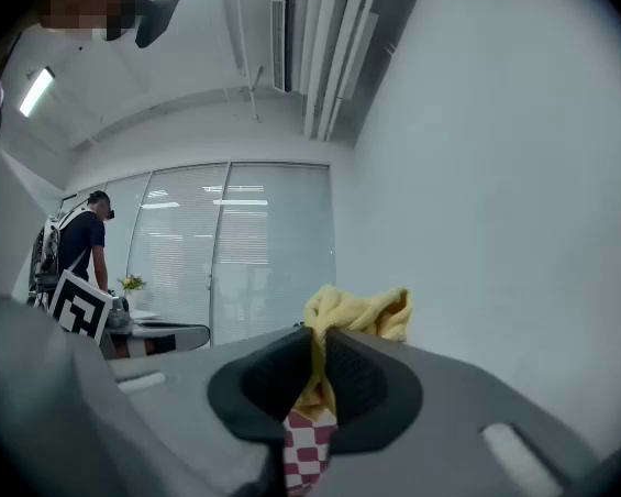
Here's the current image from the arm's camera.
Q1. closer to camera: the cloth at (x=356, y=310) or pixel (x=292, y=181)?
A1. The cloth at (x=356, y=310).

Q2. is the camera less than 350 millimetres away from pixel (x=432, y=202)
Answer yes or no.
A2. No.

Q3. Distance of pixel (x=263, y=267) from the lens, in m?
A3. 1.397 metres.

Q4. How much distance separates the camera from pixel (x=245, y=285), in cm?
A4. 135.1 centimetres.

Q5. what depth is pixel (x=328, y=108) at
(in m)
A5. 1.349 metres.

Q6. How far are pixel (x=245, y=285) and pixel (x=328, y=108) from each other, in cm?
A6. 185.5 centimetres.

